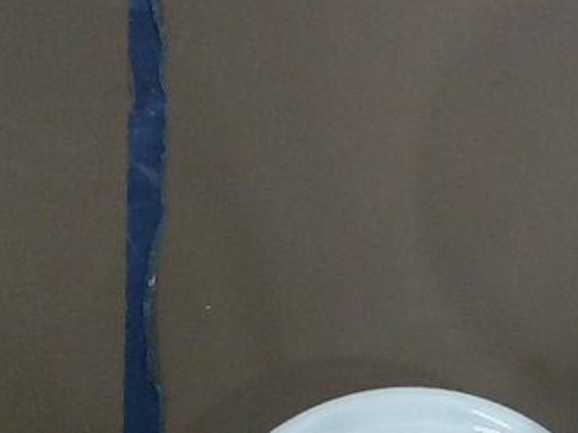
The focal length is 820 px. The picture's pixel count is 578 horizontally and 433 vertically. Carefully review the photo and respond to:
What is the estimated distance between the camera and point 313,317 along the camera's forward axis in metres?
0.202

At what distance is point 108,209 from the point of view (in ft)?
0.686

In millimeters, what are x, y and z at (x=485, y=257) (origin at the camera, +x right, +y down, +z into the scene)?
(49, 10, 202)

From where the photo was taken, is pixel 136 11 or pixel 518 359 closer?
pixel 518 359

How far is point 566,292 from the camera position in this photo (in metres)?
0.199

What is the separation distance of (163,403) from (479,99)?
110 millimetres

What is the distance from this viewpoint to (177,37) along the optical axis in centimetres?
21.6

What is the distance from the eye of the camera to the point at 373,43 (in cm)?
21.4

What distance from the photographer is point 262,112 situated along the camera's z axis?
0.212 meters

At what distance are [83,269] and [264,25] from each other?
76mm

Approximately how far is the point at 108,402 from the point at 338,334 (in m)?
0.057

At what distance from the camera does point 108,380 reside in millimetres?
201

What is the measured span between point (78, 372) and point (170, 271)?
32 millimetres

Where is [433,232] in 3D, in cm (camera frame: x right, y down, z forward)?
(3.6, 0.4, 20.4)

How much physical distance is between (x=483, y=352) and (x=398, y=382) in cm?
2.2

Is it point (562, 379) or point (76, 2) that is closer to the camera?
point (562, 379)

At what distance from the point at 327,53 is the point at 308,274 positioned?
5.7 cm

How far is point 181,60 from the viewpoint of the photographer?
8.47 inches

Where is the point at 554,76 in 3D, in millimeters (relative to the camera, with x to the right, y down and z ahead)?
(68, -36, 210)

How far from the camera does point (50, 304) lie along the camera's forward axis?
0.674 ft
